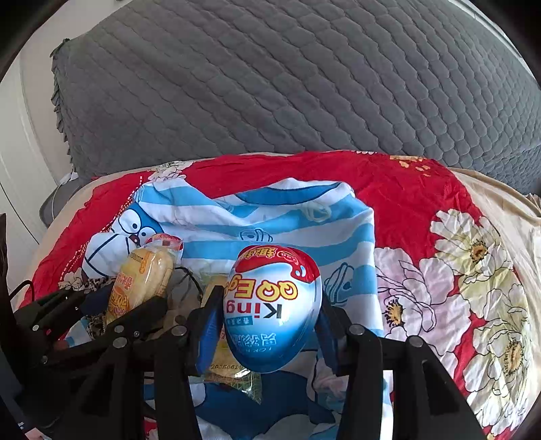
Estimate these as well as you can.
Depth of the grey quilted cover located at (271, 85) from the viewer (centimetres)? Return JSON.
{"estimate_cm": 33.7}

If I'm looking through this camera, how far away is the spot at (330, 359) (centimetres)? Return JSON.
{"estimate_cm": 7.2}

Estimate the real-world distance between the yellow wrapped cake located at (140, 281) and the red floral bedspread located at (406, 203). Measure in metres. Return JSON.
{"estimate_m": 0.303}

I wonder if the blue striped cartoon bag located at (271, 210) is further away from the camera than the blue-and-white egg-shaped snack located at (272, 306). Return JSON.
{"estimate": true}

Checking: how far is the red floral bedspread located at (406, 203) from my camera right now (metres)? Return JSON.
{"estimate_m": 0.230}

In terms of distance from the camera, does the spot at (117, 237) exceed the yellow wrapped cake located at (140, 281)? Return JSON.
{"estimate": true}

